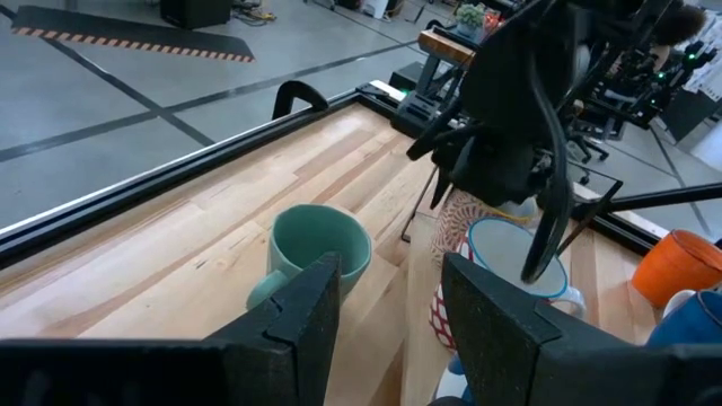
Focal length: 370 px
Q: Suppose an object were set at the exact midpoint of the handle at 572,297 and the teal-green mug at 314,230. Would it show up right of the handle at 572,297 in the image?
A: no
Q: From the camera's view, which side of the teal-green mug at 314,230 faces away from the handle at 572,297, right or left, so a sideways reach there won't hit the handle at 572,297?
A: left
